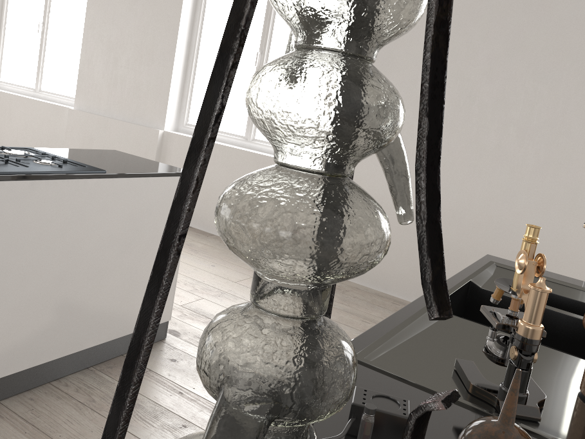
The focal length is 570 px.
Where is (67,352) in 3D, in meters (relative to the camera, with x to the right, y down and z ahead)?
(-0.95, 0.56, 2.45)

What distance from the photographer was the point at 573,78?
366 centimetres

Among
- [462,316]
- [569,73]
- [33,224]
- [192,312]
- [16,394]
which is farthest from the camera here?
[569,73]

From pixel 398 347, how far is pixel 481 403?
0.21 m

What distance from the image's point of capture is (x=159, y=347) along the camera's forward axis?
114 inches

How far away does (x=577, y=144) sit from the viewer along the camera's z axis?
368 centimetres

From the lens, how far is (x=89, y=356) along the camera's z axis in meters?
2.58

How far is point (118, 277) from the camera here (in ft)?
8.50

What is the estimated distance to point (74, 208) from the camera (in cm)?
228

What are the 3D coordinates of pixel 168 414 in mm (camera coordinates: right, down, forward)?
(-496, 782, 2347)

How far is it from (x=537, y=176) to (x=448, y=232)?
0.73 m

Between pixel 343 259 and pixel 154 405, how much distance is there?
7.54 ft

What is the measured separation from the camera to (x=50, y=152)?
2630 millimetres

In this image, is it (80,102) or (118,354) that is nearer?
(118,354)

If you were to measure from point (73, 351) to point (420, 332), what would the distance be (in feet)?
5.80

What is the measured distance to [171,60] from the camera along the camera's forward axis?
17.7 ft

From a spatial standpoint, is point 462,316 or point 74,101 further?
point 74,101

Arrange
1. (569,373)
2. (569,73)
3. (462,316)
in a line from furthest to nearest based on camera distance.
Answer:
(569,73) > (462,316) > (569,373)

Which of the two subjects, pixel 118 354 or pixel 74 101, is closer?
pixel 118 354

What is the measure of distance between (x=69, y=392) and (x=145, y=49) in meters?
4.02

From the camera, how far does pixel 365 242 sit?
1.00 ft

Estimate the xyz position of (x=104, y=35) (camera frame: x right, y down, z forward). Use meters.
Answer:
(-1.96, -1.91, 5.84)

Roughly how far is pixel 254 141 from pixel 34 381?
127 inches
